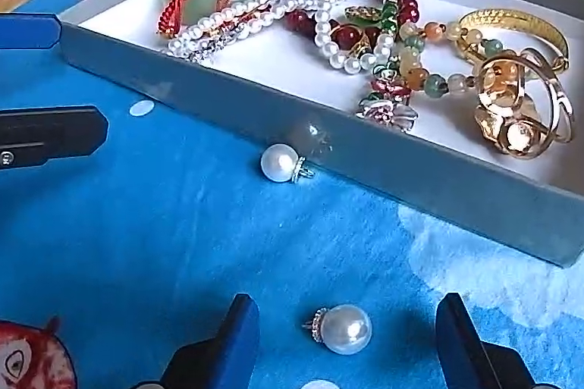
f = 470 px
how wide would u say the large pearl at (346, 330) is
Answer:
1.4 cm or so.
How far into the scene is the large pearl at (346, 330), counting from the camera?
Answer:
It's 11.8 cm away.
